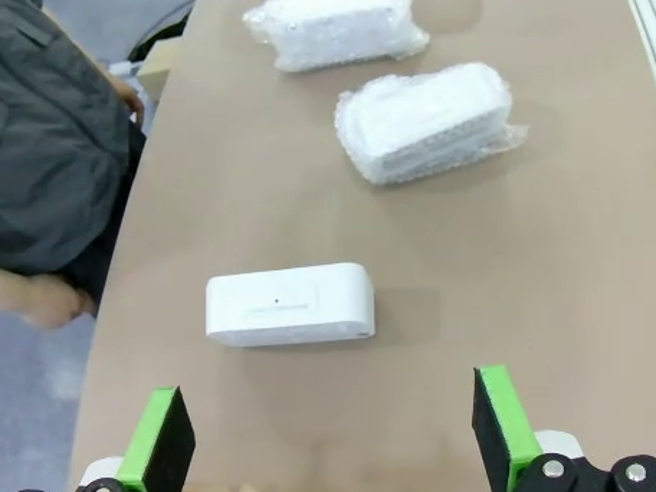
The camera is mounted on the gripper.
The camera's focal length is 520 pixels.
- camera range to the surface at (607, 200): 17.5 in.
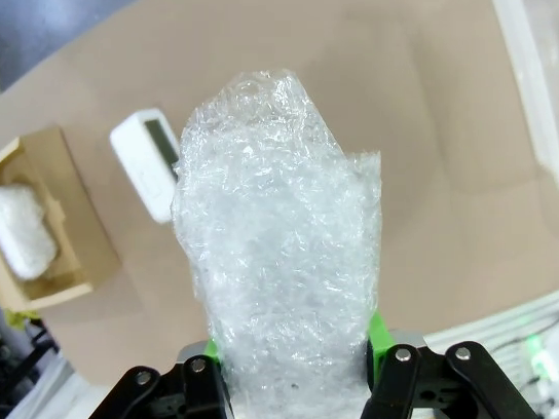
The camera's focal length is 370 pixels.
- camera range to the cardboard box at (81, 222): 19.6 in.
